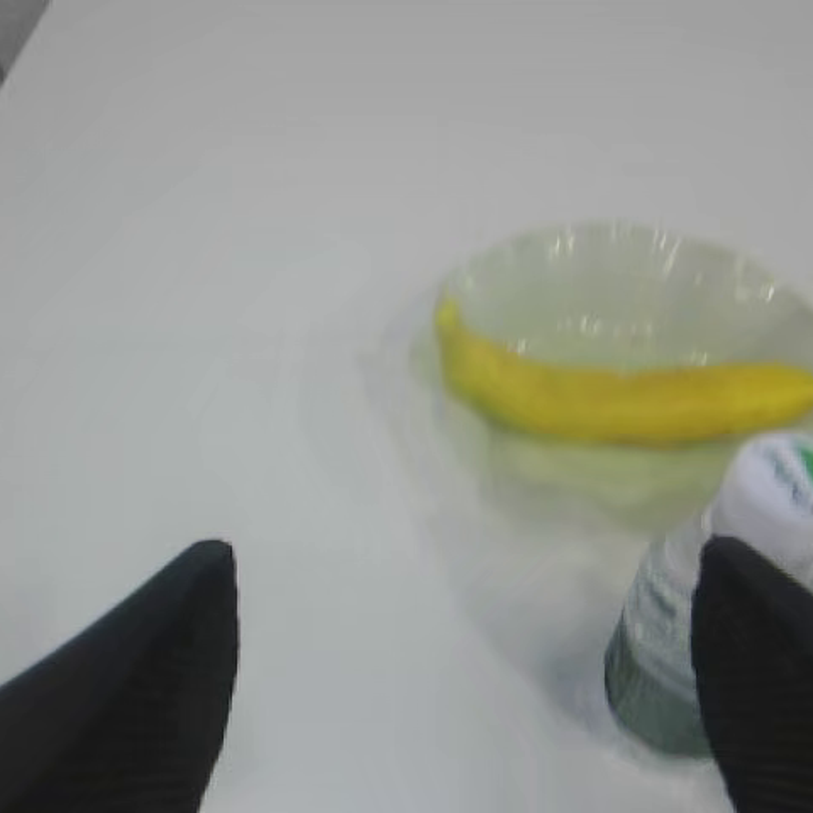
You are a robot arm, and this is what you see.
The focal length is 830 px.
I can touch the bottle @ <664, 619> with my fingertips by moving 6.5 cm to the right, 9.2 cm down and 11.8 cm forward.
